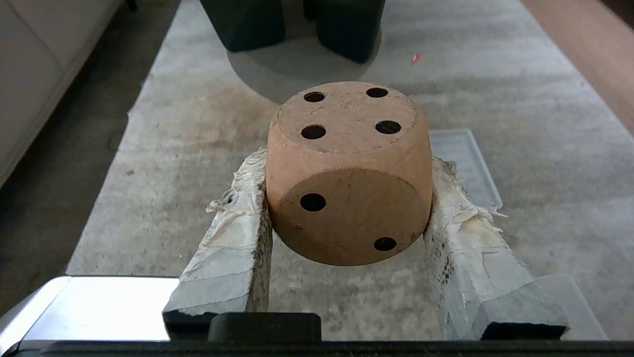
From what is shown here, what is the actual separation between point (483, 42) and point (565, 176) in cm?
61.9

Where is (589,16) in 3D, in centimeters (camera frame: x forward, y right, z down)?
(127.4, 109.5, -66.7)

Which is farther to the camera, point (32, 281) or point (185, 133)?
point (185, 133)

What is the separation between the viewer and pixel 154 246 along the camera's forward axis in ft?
2.647

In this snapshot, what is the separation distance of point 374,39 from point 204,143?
652mm

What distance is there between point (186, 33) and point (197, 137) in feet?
2.080

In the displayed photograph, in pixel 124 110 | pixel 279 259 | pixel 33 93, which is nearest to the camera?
pixel 279 259

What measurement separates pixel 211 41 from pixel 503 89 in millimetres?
1120

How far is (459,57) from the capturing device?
3.804 feet

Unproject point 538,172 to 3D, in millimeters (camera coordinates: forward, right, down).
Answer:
(864, 600, -28)

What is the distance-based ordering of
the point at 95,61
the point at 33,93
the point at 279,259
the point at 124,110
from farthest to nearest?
the point at 95,61 > the point at 124,110 > the point at 33,93 > the point at 279,259

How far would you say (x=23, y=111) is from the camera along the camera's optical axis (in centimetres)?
82.4

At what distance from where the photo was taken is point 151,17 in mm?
1466

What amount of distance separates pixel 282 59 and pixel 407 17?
0.568 m

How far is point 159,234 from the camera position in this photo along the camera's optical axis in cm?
82.6

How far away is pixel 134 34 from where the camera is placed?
138.4 cm

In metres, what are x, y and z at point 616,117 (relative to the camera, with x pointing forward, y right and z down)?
(0.965, 0.912, -0.198)

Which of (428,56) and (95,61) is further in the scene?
(95,61)

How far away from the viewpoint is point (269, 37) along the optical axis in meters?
1.228

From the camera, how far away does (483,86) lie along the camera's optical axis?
1.066 meters

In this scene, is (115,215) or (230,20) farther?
(230,20)

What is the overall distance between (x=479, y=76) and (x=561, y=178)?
1.443 ft

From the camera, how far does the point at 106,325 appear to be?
46.1 centimetres
